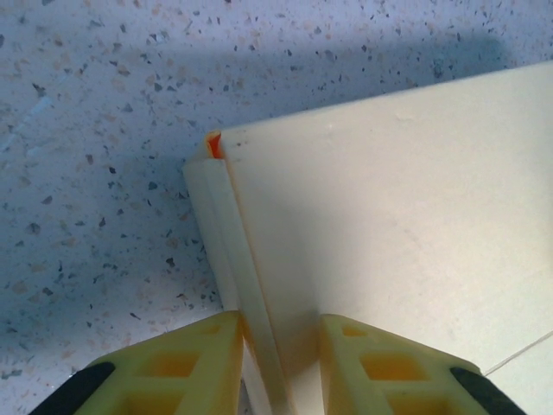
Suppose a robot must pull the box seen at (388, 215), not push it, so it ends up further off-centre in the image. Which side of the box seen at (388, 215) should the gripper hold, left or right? Right.
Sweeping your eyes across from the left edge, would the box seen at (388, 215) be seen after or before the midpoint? After.
